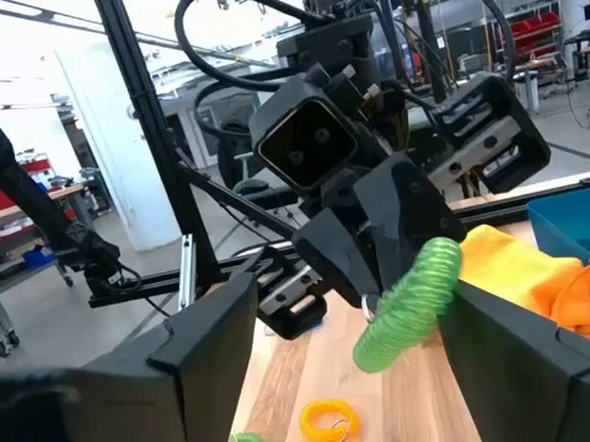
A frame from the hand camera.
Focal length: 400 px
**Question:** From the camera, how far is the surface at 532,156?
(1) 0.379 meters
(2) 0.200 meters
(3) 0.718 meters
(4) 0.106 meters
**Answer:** (2)

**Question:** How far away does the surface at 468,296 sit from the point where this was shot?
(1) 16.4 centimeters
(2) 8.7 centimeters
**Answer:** (2)

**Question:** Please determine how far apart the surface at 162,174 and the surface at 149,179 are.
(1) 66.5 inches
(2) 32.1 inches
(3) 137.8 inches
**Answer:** (3)

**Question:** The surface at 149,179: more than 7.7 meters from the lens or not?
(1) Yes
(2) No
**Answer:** (2)

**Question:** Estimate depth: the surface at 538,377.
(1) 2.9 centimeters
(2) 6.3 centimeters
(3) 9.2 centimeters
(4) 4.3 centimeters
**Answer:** (2)

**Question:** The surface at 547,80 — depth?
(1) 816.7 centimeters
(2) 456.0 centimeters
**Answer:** (2)

